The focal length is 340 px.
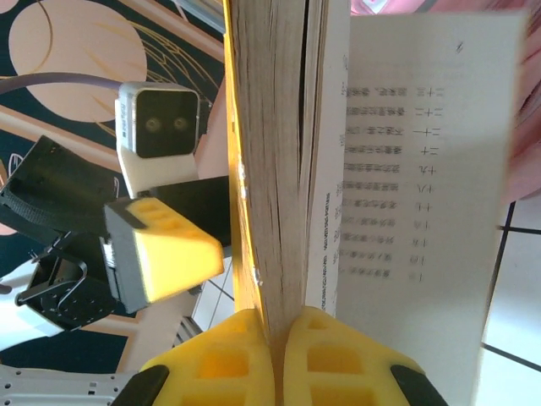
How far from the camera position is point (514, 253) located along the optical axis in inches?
10.79

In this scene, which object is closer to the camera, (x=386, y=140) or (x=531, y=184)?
(x=386, y=140)

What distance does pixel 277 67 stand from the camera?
7.0 cm

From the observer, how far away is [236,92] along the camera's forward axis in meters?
0.064

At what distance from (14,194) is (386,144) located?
23.6 centimetres

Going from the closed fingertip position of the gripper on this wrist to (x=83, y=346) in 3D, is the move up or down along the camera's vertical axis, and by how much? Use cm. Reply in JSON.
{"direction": "down", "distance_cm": 27.0}

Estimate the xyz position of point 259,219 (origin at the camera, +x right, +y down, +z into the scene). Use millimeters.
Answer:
(-2, 3, 73)

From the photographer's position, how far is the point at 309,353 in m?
0.069

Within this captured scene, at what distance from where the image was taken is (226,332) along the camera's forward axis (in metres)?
0.077

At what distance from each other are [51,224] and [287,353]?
239 mm

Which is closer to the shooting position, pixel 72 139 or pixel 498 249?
pixel 498 249

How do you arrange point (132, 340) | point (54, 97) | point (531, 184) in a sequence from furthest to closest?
point (132, 340)
point (54, 97)
point (531, 184)

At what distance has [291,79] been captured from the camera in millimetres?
74

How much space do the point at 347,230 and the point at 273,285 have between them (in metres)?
0.093

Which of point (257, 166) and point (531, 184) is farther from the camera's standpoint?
point (531, 184)

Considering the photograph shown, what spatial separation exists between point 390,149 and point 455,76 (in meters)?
0.043

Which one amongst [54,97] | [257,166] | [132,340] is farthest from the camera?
[132,340]

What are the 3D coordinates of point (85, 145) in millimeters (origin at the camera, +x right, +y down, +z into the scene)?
(-394, -131, 708)

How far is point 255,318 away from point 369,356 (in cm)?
3.0

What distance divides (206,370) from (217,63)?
2.849 feet

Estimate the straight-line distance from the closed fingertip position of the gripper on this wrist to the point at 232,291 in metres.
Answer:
0.591

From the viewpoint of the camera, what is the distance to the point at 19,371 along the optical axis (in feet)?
1.319

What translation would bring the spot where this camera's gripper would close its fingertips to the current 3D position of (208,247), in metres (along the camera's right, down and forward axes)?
(-0.029, -0.017, 0.052)

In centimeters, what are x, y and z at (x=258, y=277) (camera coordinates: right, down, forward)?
(-0.3, 1.6, 7.4)

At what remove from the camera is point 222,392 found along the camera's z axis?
0.057 metres

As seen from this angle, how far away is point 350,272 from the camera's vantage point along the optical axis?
163 millimetres

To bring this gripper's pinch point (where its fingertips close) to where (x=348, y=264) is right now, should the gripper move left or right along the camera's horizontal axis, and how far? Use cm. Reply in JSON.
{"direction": "right", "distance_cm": 3.6}
